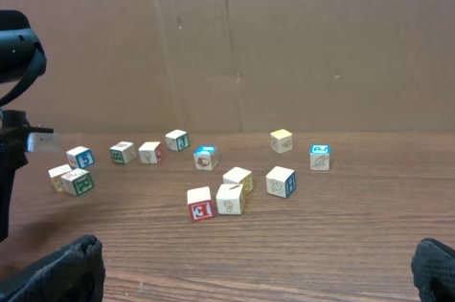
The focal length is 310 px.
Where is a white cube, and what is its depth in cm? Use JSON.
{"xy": [231, 198], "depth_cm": 39.5}
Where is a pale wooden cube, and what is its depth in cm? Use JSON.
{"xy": [282, 175], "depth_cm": 43.3}
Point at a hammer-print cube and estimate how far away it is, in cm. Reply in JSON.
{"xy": [79, 155], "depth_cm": 54.0}
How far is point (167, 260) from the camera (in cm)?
34.5
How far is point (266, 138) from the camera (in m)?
0.619
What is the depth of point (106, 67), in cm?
64.0
